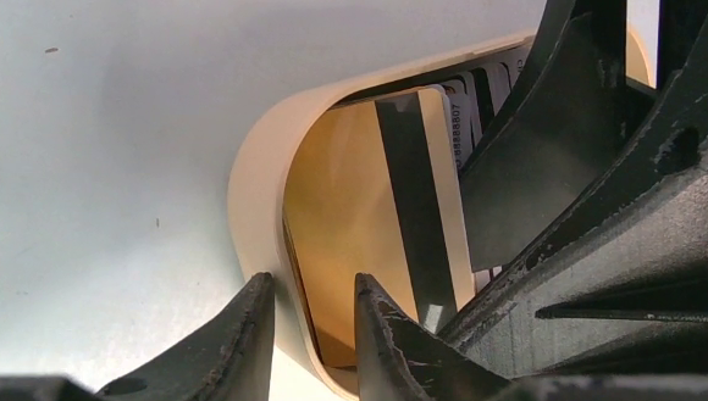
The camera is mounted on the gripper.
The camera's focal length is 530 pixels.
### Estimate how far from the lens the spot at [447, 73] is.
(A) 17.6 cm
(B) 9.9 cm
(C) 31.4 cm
(A)

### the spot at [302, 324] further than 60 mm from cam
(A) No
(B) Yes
(B)

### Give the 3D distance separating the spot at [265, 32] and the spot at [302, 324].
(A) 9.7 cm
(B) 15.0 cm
(A)

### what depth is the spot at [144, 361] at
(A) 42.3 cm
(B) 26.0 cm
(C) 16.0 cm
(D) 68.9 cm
(C)

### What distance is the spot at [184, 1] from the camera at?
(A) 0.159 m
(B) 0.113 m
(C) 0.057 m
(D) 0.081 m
(A)

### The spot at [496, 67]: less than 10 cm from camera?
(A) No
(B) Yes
(A)

